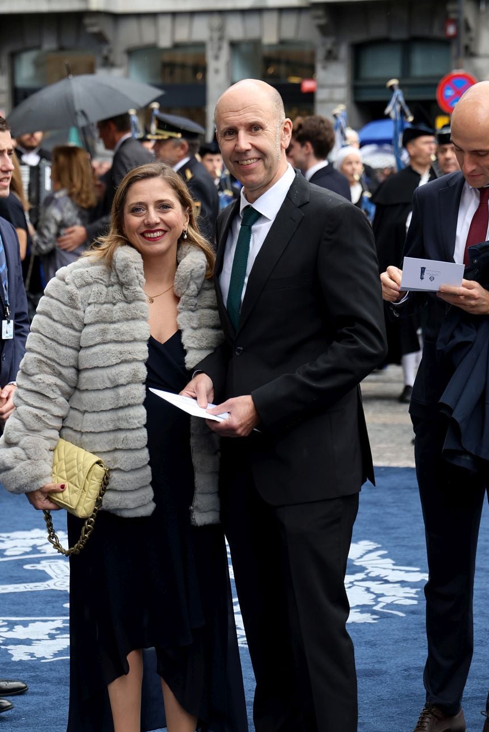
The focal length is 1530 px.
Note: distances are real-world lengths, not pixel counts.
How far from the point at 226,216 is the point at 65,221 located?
638 cm

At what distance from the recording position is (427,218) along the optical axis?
4.92 metres

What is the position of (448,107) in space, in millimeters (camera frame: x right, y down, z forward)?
(2686, -3406, 20245)

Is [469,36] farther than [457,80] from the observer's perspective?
Yes

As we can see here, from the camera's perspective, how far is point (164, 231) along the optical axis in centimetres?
428

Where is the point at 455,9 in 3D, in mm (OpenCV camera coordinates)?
(3645, -6152, 26637)

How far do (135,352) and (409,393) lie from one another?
8.78 m

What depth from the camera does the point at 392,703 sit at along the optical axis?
539cm

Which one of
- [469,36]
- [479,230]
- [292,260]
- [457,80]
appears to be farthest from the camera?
[469,36]

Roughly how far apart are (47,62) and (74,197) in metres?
20.9

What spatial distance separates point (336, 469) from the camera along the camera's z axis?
4.03m

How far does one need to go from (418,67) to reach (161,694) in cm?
2403

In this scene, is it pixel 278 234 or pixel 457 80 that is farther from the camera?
pixel 457 80

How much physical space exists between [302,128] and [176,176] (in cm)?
666

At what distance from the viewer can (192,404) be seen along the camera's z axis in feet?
13.0

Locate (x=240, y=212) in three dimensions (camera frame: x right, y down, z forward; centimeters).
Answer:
(-1, -42, 419)

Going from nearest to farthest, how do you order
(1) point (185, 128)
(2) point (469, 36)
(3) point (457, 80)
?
(1) point (185, 128) → (3) point (457, 80) → (2) point (469, 36)

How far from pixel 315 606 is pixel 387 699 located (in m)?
1.58

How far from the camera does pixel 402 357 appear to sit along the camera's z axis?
39.1 ft

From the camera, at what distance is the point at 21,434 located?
4.25 metres

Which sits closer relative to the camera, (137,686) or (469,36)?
(137,686)

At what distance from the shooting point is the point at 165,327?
4.30 meters

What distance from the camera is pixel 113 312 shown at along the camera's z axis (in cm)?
425
